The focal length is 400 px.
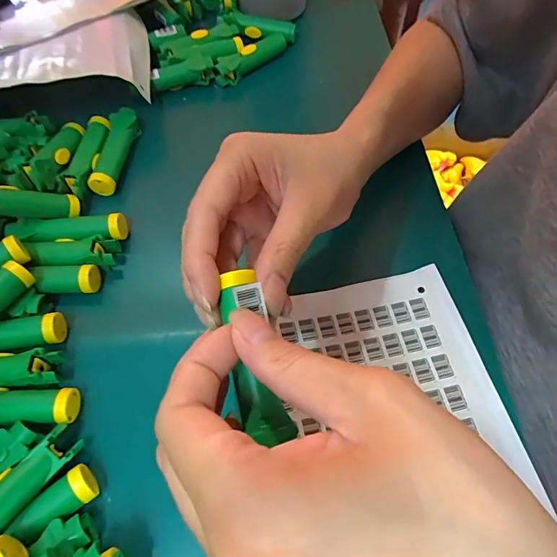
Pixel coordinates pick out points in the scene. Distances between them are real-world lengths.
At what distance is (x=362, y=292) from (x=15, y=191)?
0.249 meters

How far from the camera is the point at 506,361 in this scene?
0.894 feet

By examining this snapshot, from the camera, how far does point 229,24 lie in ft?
1.292

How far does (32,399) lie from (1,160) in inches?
7.74

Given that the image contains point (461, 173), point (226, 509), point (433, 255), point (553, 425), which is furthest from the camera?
point (461, 173)

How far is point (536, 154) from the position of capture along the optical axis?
0.214 meters

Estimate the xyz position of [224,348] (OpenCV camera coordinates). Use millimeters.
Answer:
(-20, 26, 150)

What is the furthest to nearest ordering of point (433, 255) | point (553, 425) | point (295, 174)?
point (433, 255), point (553, 425), point (295, 174)

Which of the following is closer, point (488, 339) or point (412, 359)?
point (412, 359)

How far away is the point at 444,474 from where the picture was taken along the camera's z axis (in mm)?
97

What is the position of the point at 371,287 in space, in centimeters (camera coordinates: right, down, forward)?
(6.4, 0.6, 27.9)

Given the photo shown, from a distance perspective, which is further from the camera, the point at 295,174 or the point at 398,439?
the point at 295,174

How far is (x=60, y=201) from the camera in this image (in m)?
0.299

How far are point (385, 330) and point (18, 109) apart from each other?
0.337 metres

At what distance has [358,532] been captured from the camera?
0.296 ft

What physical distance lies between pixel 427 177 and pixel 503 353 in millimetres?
145

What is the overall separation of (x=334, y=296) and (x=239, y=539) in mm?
195

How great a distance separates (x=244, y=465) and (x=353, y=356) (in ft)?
0.548

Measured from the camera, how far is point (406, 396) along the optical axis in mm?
113

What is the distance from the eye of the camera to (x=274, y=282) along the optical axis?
7.02 inches

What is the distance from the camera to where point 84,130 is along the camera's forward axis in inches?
13.21

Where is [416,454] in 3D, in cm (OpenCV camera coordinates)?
(3.4, 4.4, 10.0)

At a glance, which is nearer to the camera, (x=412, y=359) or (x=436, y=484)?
(x=436, y=484)
